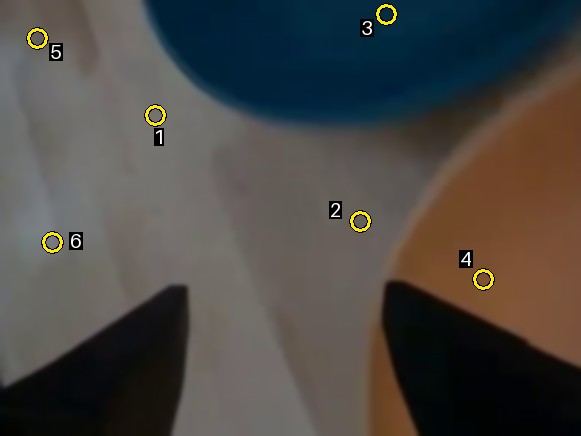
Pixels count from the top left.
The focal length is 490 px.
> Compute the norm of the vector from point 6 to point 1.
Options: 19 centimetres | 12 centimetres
12 centimetres
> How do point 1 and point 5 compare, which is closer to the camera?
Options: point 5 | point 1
point 1
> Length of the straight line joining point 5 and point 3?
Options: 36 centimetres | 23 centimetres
23 centimetres
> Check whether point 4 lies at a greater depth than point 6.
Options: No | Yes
No
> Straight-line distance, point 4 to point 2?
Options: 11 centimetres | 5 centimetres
5 centimetres
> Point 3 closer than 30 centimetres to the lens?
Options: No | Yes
Yes
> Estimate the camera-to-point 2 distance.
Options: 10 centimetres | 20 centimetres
20 centimetres
